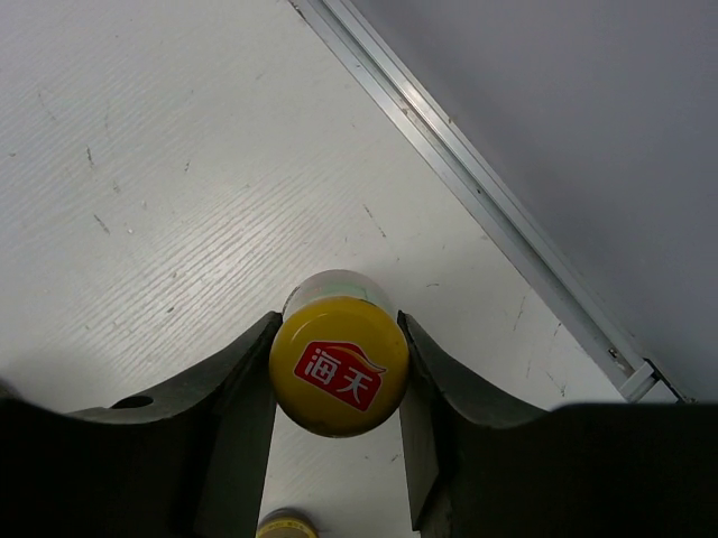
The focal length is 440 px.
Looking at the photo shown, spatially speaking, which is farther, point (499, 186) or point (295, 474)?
point (499, 186)

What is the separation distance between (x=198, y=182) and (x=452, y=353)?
0.659ft

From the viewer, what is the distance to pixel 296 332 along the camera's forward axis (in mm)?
108

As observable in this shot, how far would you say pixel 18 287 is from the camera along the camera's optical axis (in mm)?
266

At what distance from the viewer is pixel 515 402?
0.253 feet

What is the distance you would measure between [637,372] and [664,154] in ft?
0.603

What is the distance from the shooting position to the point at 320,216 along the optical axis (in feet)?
0.945

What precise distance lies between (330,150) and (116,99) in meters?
0.139

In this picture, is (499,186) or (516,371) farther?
(499,186)

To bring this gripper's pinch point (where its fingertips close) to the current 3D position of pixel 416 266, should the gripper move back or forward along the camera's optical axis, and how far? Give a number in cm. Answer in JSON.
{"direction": "forward", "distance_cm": 14.5}

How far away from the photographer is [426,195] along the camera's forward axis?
0.973 ft

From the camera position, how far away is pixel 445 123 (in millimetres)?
316

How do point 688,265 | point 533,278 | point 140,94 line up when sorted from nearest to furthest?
point 688,265 → point 140,94 → point 533,278

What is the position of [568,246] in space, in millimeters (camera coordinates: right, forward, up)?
(157, 328, 22)

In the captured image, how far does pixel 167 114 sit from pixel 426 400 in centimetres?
26.7

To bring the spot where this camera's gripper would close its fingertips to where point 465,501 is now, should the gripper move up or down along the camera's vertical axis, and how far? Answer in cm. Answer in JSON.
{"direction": "down", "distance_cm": 1.7}

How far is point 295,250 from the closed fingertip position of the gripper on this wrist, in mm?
144

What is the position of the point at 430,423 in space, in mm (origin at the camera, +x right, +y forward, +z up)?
(14, 85, -29)

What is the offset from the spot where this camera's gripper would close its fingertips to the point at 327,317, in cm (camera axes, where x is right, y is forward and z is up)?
(-0.2, -4.1, 0.6)

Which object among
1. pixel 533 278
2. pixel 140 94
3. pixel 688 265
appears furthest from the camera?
pixel 533 278

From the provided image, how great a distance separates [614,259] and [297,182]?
0.224m

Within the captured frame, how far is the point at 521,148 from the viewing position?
0.984 ft

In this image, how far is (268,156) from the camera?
28.6cm

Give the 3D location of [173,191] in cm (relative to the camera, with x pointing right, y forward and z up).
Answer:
(-11.8, 27.8, 5.4)

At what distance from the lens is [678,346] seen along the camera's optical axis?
1.018 feet

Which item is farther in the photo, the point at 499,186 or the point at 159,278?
the point at 499,186

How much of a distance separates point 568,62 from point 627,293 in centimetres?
17.5
